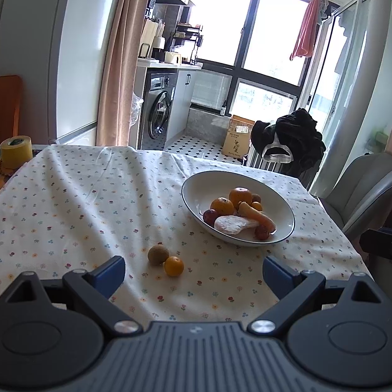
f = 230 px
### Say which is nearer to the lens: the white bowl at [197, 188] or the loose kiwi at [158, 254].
the loose kiwi

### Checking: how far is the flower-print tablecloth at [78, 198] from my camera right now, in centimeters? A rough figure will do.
Around 36 centimeters.

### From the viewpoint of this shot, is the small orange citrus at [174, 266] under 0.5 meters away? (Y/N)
Y.

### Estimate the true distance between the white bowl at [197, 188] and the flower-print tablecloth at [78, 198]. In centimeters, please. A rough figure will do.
Roughly 21 centimeters in a straight line.

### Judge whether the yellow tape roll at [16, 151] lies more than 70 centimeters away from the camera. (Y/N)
N.

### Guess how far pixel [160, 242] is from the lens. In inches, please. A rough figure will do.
Maybe 13 inches.

